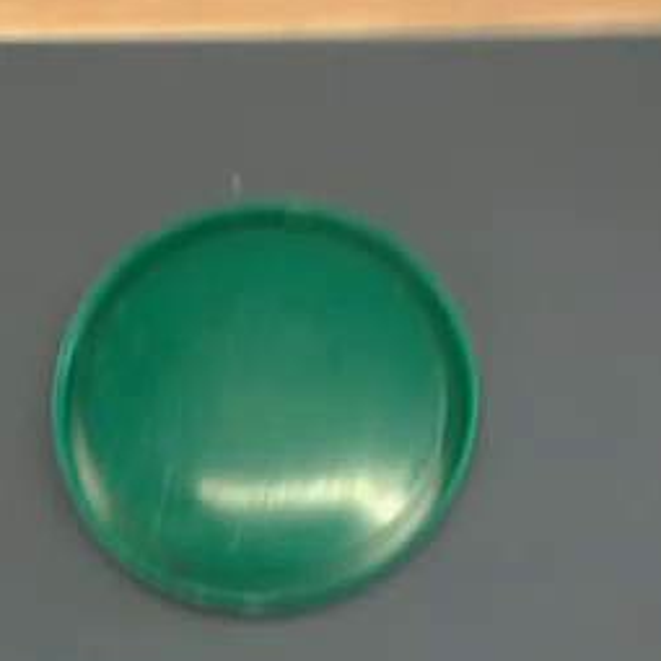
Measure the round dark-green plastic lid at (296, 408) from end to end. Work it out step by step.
Physical size ≈ 8.8 cm
Edge pixels: (55, 408), (475, 408)
Size in pixels = 475 - 55 = 420 px
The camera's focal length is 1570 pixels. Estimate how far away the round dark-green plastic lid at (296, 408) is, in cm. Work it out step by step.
Distance = focal length * physical size / size in pixels = 1570 * 8.8 / 420 = 32.9 cm
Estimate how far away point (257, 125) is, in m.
0.35
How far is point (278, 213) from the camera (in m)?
0.34
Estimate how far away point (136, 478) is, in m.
0.33
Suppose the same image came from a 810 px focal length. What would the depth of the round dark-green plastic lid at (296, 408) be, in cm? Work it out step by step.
Distance = focal length * physical size / size in pixels = 810 * 8.8 / 420 = 17.0 cm
